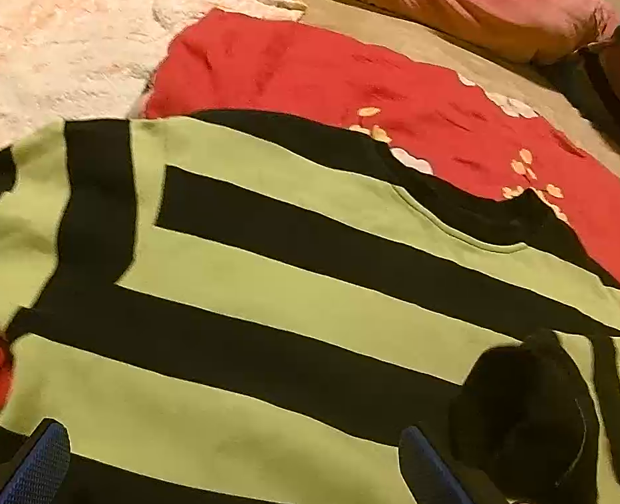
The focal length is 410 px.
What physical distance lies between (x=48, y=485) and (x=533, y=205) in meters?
0.35

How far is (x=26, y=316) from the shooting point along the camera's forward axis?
0.14 meters

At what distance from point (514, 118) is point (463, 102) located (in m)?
0.08

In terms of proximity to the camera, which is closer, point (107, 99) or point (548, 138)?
point (107, 99)

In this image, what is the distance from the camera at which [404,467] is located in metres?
0.11

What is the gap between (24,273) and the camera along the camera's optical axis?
17.0cm

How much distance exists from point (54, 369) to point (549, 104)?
764mm

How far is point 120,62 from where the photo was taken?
0.33 metres

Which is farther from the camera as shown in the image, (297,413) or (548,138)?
(548,138)

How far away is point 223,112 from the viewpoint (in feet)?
0.84

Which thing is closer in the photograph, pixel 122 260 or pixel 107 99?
pixel 122 260

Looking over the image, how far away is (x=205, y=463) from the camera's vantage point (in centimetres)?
13.7

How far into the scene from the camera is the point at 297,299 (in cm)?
19.9

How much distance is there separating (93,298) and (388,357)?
0.14 m

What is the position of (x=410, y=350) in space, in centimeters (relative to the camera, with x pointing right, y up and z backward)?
(5.3, -4.9, -20.2)

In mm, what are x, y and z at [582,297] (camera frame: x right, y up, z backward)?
(216, -26, -267)

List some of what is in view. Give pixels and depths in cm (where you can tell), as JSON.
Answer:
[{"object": "red blanket", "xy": [371, 72], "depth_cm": 37.8}, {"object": "black cuff", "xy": [524, 413]}, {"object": "small green-and-black striped sweater", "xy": [238, 286], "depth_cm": 19.4}]

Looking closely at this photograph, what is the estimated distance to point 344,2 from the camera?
1.975 ft
